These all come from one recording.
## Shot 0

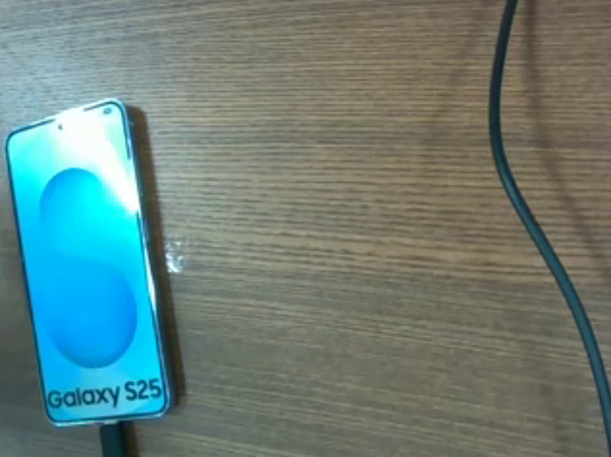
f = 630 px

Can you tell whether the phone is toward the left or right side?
left

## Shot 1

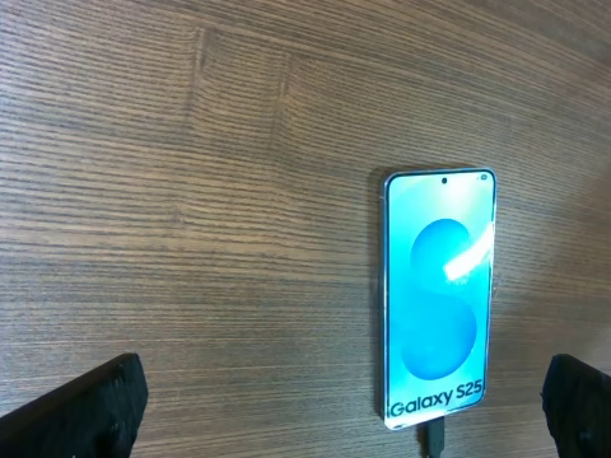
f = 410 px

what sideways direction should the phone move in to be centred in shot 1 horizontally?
left

